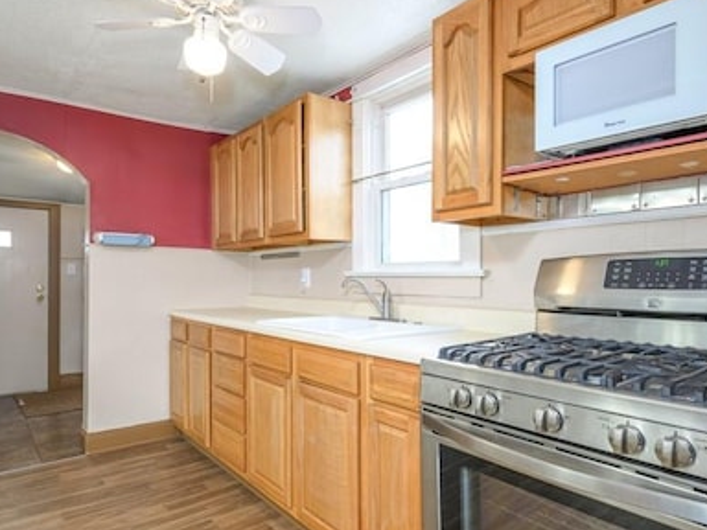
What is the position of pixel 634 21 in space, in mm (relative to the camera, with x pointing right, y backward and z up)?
(737, -1307, 645)

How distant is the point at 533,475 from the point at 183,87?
2722 millimetres

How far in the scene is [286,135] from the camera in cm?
279

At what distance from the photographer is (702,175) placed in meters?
1.50

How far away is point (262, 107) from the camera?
128 inches

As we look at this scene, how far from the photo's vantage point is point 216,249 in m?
3.67

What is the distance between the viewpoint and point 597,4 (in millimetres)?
1406

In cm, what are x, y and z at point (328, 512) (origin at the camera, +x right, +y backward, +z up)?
(-10, -190, -97)

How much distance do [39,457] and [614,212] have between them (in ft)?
11.3

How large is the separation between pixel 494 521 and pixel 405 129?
197 cm

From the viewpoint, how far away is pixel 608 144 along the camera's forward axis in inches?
55.9

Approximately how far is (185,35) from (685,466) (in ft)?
7.95

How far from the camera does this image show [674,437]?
0.93 meters

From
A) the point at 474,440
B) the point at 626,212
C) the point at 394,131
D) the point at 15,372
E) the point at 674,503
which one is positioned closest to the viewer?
the point at 674,503

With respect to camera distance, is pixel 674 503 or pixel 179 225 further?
pixel 179 225

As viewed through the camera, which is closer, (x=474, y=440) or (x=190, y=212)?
(x=474, y=440)

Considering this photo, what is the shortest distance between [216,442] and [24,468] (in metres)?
1.19

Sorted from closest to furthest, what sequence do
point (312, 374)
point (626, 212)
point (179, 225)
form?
point (626, 212) → point (312, 374) → point (179, 225)

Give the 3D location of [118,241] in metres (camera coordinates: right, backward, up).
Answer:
(-1.58, -3.19, 0.16)

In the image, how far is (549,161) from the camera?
1.55 metres

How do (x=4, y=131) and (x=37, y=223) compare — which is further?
(x=37, y=223)

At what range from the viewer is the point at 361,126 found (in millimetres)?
2781

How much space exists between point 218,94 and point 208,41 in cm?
134
